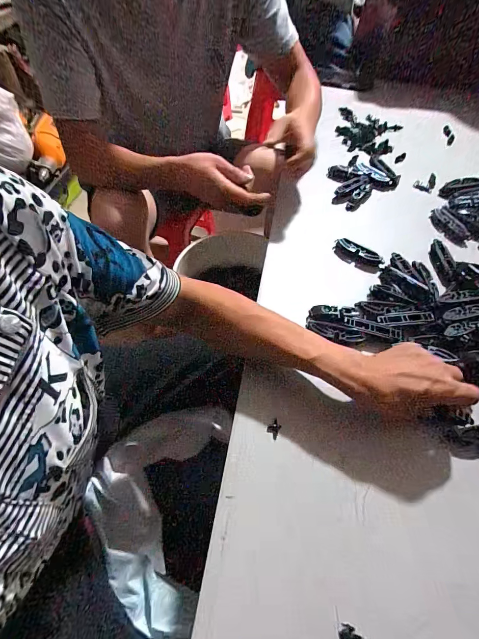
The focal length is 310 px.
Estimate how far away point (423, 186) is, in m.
0.626
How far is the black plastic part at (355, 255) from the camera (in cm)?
50.5
